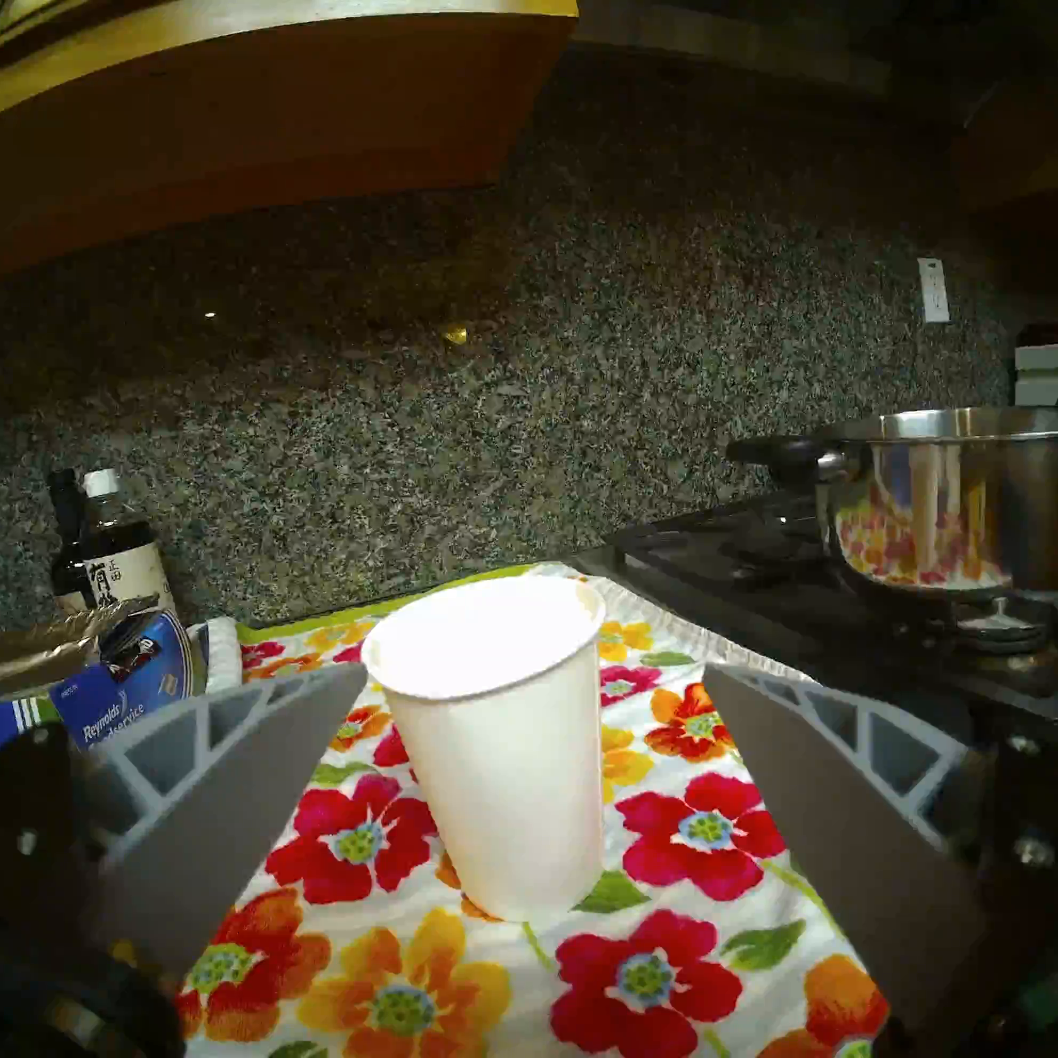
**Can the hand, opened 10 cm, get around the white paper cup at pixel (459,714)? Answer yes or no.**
yes

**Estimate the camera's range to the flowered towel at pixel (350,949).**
16.6 cm

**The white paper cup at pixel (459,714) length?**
12.1 cm

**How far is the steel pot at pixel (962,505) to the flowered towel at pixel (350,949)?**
32.7 cm

